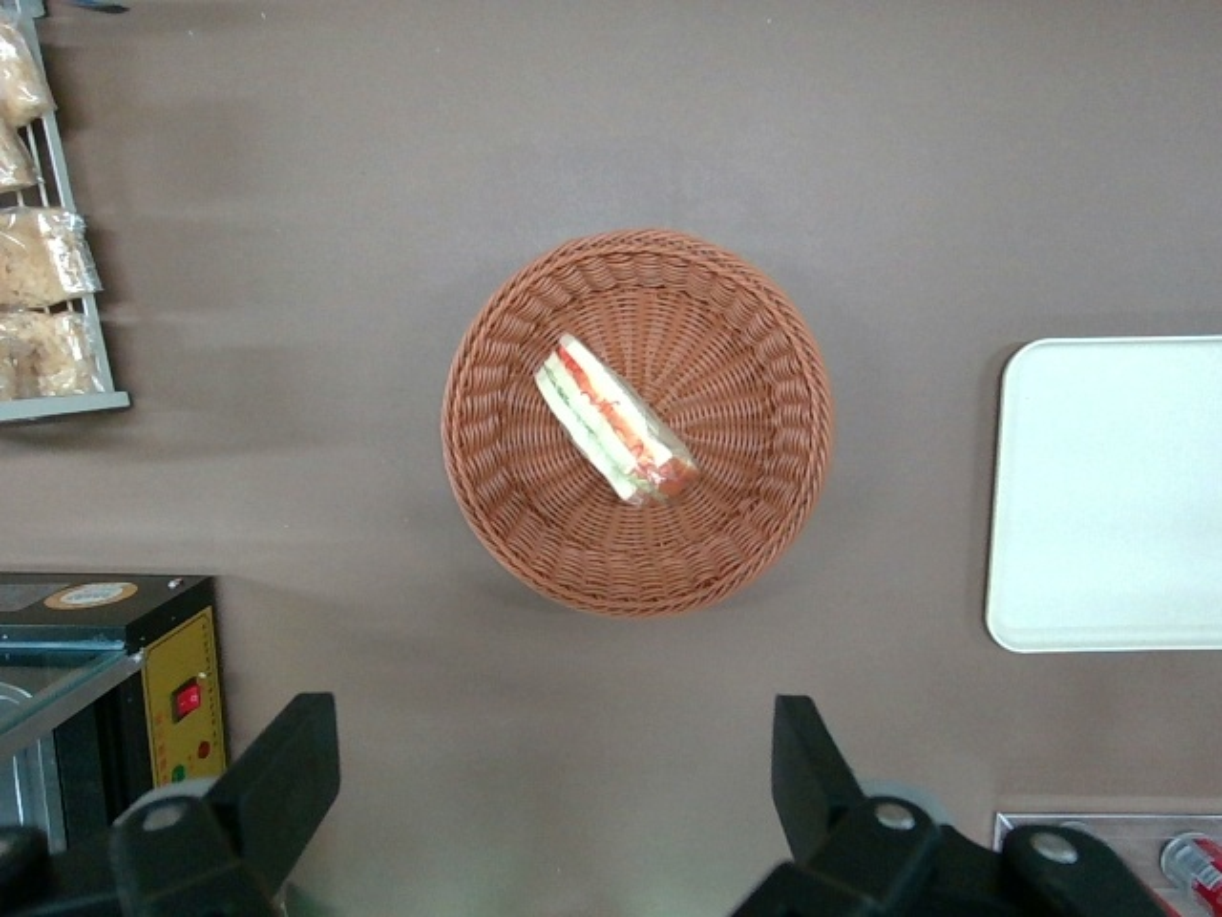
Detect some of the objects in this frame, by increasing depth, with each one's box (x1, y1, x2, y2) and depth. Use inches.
1. black yellow machine: [0, 573, 227, 852], 20.2 in
2. plastic wrapped bread: [535, 334, 699, 504], 20.4 in
3. plastic wrapped bread: [0, 206, 101, 309], 22.2 in
4. gray wire rack: [0, 0, 130, 424], 22.6 in
5. plastic wrapped bread: [0, 311, 103, 401], 22.8 in
6. brown wicker basket: [443, 229, 832, 617], 23.1 in
7. white rectangular tray: [987, 336, 1222, 651], 24.3 in
8. white rectangular tray: [993, 814, 1222, 917], 26.3 in

